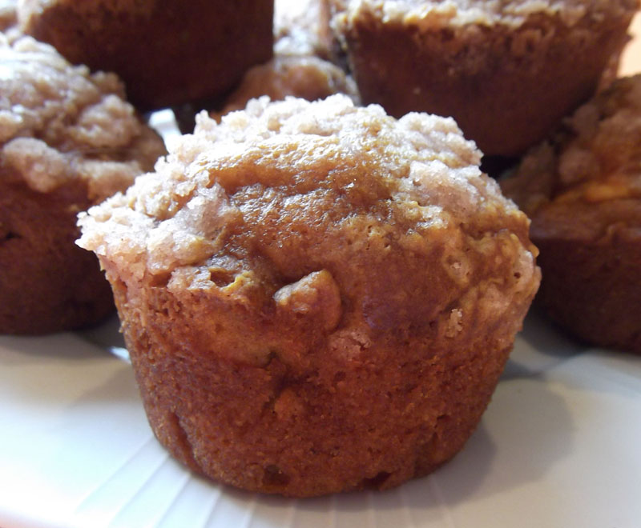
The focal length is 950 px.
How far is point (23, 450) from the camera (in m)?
0.169
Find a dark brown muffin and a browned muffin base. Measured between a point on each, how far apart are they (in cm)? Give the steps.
Dark brown muffin: at (316, 294), depth ≈ 14.9 cm
Browned muffin base: at (303, 405), depth ≈ 15.7 cm
Difference in the image plane ≈ 1.9 cm
Depth difference = 15.7 - 14.9 = 0.8 cm
Total distance = sqrt(difference in the image plane^2 + depth difference^2) = sqrt(1.9^2 + 0.8^2) = 2.1 cm
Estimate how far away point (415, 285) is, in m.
0.152
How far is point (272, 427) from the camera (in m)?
0.159
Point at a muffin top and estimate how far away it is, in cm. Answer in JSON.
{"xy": [324, 219], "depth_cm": 15.3}
